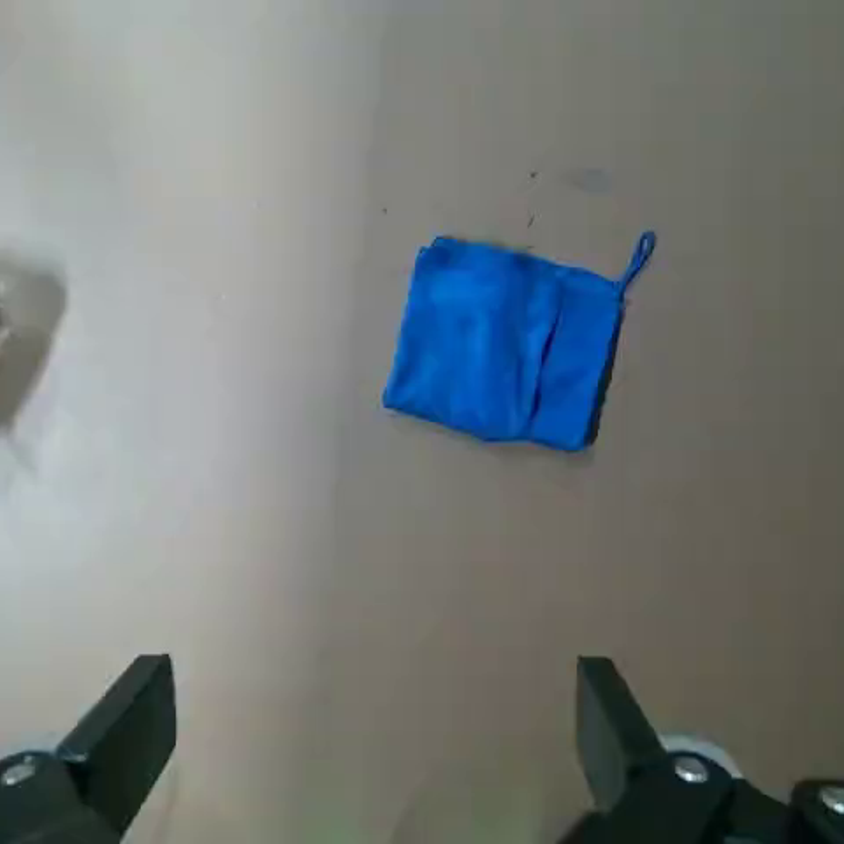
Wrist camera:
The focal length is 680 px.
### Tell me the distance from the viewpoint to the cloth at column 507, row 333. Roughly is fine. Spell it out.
twenty-one inches

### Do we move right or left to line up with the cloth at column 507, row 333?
right

